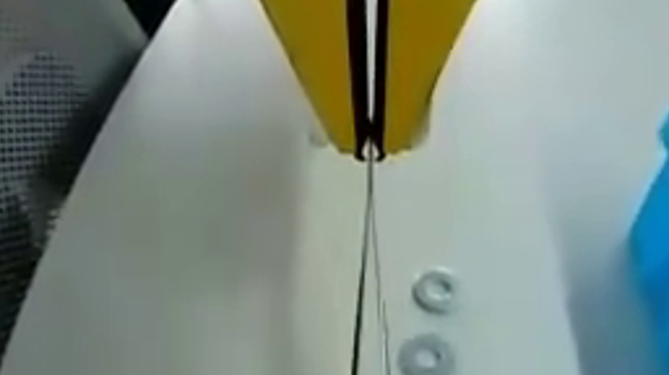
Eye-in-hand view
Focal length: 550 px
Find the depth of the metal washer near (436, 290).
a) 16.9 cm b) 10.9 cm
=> a)
